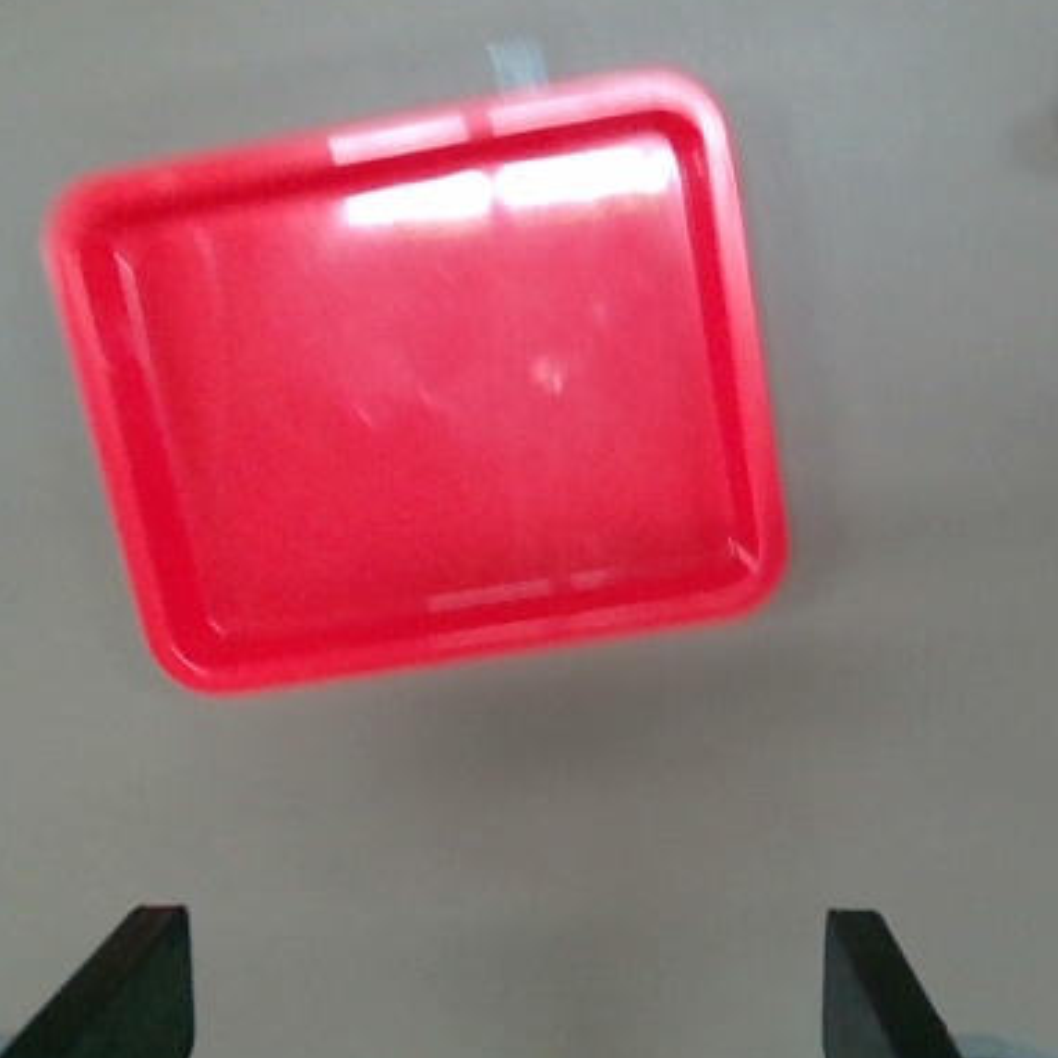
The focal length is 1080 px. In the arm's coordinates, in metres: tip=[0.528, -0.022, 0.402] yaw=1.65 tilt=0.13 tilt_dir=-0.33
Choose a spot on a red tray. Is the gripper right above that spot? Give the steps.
Red tray: pixel (422, 375)
Spot straight below the gripper: (599, 487)
Gap right in the image ~ -0.090 m
Gap up in the image ~ 0.059 m
Image right, in the arm's axes = (cos(yaw), sin(yaw)) = (cos(1.65), sin(1.65)) = (-0.079, 0.997)
Image up, in the arm's axes = (-sin(yaw), cos(yaw)) = (-0.997, -0.079)
Move = gap right * image right + gap up * image up = -0.090 * (-0.079, 0.997) + 0.059 * (-0.997, -0.079) = (-0.052, -0.094) m
New position = tip + move = (0.528, -0.022) + (-0.052, -0.094) = (0.476, -0.116) m
Distance to move = sqrt((-0.052)**2 + (-0.094)**2) = 0.107 m
Lined up (within 0.02 m)? 0.107 >= 0.02, so no
